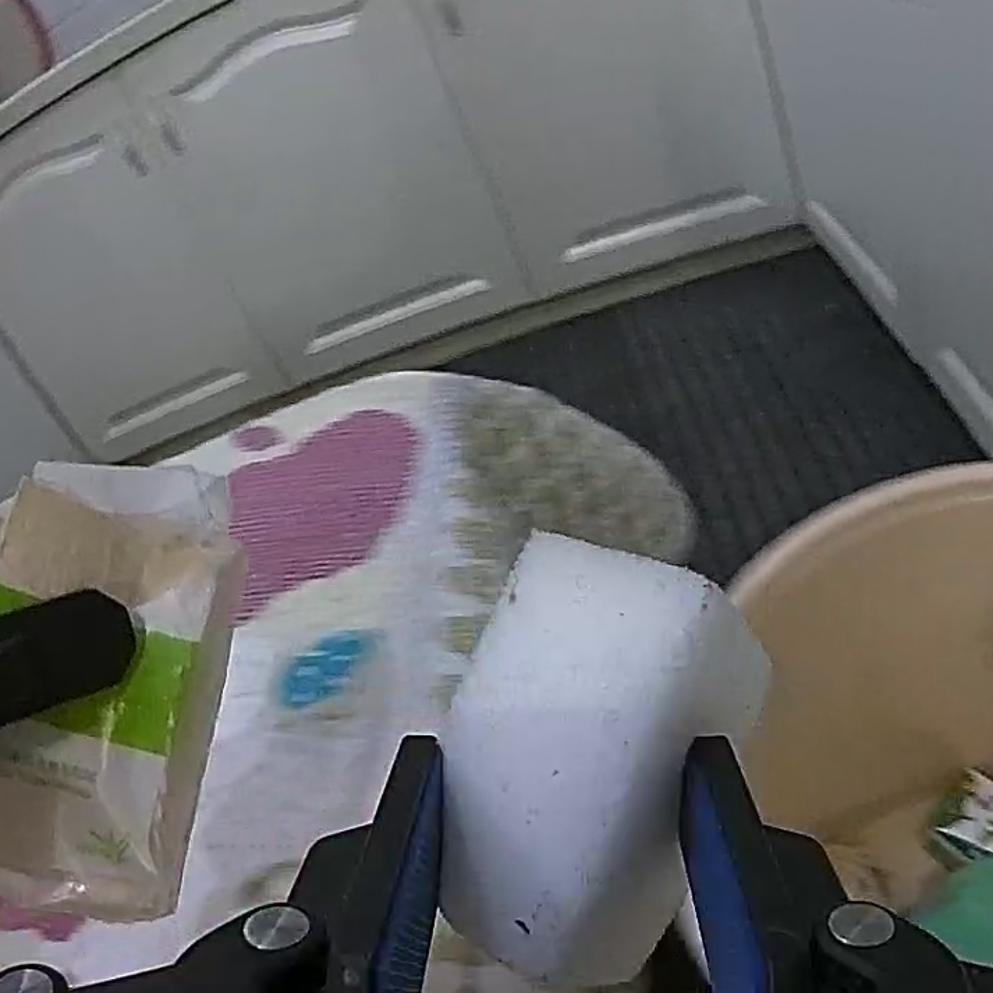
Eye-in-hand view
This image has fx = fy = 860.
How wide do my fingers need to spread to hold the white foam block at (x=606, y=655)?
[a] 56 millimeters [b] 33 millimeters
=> b
